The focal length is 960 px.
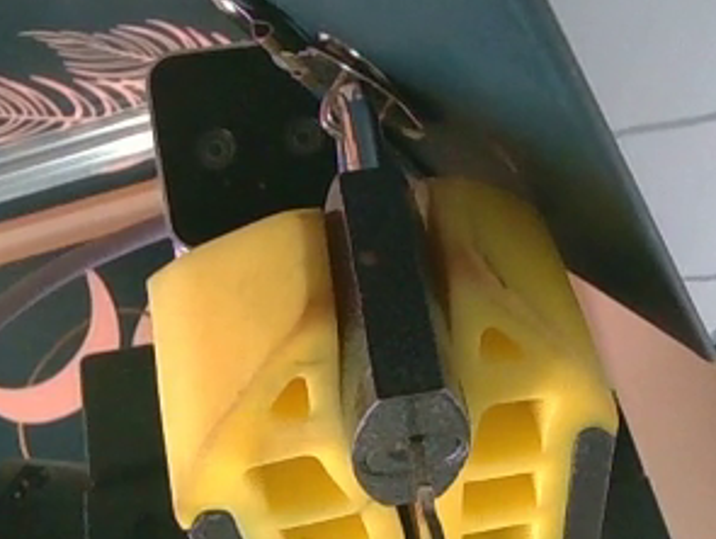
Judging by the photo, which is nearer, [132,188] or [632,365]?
[632,365]

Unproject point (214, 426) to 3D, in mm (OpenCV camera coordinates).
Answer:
(-16, 18, 110)

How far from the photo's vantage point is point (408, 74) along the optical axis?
0.114m

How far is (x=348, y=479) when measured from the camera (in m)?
0.118

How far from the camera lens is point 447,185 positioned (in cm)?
11.7

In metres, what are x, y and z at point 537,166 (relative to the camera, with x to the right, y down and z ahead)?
(0.022, -0.013, 0.117)

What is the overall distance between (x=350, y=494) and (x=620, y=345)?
0.702 metres

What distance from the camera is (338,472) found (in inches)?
4.61

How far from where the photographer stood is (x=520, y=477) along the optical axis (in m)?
0.128

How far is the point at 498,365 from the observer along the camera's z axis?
4.49 inches

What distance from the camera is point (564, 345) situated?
0.115 metres

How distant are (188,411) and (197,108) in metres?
0.099

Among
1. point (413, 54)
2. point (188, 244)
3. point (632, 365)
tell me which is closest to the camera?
point (413, 54)

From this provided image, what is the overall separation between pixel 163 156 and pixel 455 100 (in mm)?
98

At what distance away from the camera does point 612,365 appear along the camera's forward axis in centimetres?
78.4

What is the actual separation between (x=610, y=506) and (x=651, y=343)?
0.638 m

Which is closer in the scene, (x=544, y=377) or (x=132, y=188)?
(x=544, y=377)
